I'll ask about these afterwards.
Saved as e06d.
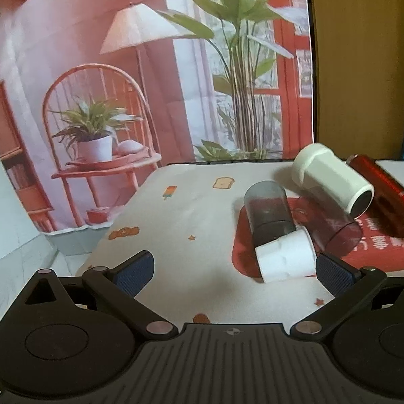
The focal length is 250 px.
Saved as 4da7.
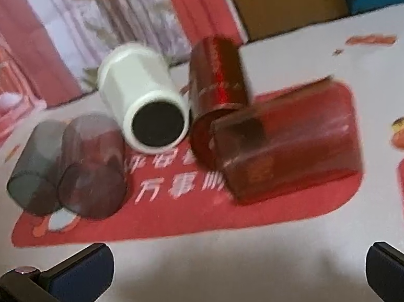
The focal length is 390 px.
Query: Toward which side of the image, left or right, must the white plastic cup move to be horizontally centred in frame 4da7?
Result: right
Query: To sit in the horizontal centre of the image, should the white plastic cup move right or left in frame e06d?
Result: left
